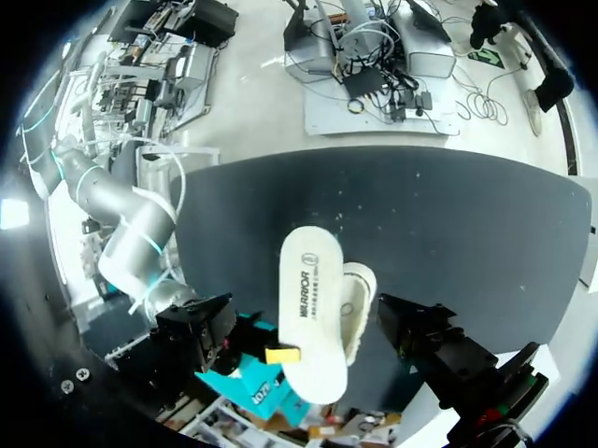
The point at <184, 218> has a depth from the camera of 52.5 cm.
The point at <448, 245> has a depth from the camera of 24.2 cm.
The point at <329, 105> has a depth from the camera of 86.9 cm.
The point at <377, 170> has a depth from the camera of 26.9 cm.
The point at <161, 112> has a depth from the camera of 170.9 cm.
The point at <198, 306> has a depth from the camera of 8.2 cm.
